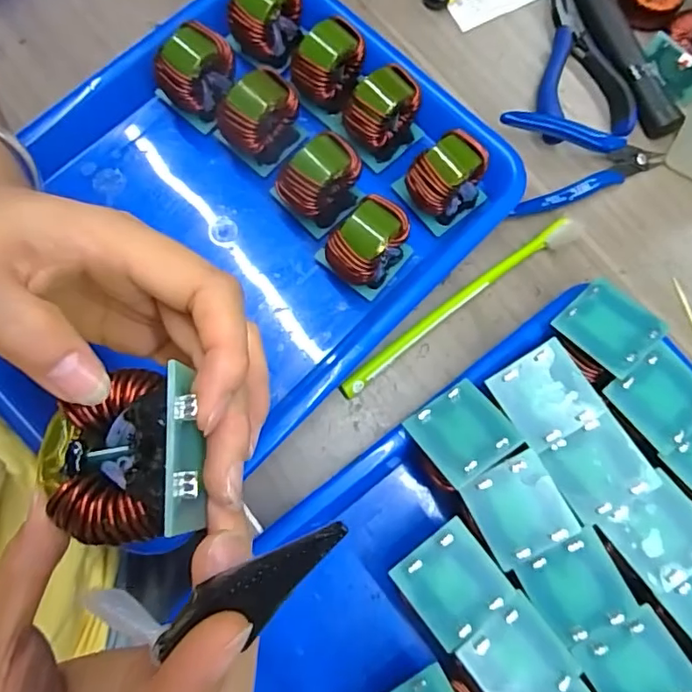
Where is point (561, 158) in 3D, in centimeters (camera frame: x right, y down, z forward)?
(15.4, -13.5, 38.7)

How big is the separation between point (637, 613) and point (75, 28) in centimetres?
50.9

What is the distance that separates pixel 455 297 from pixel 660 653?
0.699ft

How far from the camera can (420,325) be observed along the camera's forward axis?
0.336 meters

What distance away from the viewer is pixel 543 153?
15.14 inches

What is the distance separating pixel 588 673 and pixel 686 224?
0.294 m

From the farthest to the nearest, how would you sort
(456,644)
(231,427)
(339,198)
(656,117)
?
(656,117) → (339,198) → (456,644) → (231,427)

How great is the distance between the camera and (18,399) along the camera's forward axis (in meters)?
0.291

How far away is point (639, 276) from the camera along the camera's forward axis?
366 mm

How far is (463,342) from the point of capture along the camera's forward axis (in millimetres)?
344

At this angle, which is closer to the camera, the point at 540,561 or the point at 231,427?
the point at 231,427

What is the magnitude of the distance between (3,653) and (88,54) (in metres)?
0.392

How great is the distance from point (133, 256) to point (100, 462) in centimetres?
5.9

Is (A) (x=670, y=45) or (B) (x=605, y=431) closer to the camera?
(B) (x=605, y=431)

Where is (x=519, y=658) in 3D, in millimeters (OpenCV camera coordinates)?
(83, 150, 261)

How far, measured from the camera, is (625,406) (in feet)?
0.968

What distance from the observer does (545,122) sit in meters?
0.356

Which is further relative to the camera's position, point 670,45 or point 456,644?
point 670,45

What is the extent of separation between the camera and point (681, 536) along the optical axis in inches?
10.83

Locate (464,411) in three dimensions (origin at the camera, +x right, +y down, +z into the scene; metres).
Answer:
(0.063, 0.035, 0.287)

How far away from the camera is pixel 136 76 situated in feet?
1.135

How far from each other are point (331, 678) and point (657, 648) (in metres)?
0.165

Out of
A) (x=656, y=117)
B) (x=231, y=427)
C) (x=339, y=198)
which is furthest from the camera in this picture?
(x=656, y=117)
